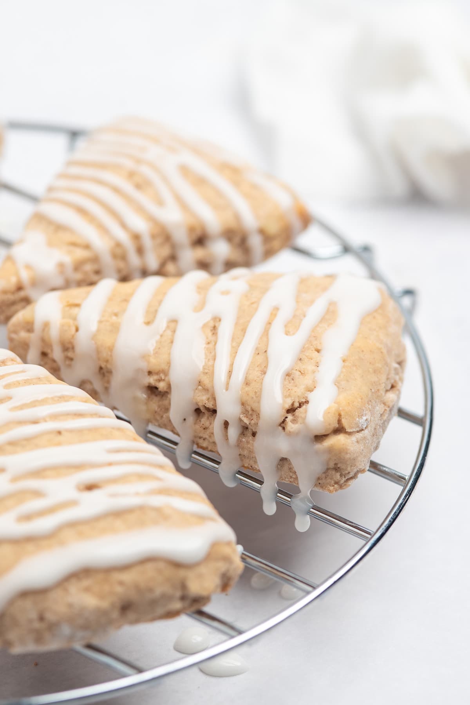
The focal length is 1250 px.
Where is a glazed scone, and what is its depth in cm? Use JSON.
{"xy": [234, 365], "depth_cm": 31.6}
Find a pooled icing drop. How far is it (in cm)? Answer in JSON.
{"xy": [225, 665], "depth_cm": 29.8}
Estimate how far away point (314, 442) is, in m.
0.304
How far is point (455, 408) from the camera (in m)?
0.385
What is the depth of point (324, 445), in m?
0.303
